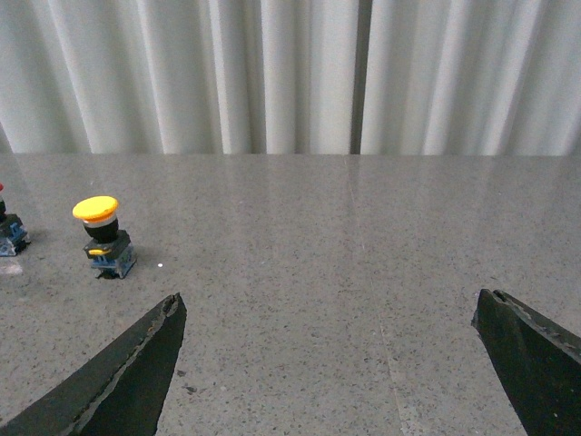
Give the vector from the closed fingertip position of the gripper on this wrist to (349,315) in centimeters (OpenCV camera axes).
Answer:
(4.3, 5.9, 21.7)

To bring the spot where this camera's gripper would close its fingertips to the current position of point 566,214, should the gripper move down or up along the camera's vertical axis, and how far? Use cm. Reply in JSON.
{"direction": "up", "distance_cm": 3.2}

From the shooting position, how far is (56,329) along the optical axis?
1.004 ft

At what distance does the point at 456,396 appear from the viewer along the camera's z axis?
0.821 ft

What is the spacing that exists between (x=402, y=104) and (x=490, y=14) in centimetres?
18.6

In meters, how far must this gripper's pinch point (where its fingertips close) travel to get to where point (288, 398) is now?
0.18

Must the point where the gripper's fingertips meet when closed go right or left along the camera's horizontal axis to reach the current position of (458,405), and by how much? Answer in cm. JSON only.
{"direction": "right", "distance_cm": 10.7}

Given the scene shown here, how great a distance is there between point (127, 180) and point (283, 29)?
0.35 m

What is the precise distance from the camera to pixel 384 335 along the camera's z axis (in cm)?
29.8

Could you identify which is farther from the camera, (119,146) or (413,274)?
(119,146)

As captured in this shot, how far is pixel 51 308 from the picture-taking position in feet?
1.08

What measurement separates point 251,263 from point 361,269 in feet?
0.38

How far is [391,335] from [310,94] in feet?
1.61

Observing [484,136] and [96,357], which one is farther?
[484,136]

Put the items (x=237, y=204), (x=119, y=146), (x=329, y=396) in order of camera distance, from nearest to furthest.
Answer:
1. (x=329, y=396)
2. (x=237, y=204)
3. (x=119, y=146)

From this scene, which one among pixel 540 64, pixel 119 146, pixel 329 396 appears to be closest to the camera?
pixel 329 396

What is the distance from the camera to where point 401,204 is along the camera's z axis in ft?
1.63

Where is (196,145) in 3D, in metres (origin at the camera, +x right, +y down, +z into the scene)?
(-0.186, -0.151, 0.713)

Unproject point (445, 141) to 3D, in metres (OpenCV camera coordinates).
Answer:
(0.286, -0.150, 0.666)

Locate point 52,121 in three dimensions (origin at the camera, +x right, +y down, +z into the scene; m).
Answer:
(-0.460, -0.195, 0.690)

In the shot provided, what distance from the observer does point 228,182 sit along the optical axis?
1.874 feet

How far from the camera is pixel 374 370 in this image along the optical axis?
0.884ft

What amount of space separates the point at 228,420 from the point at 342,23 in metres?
0.58

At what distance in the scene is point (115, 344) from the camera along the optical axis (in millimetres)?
76

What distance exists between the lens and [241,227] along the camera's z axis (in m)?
0.45

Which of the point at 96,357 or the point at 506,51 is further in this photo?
the point at 506,51

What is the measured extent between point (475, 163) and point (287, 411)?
0.56m
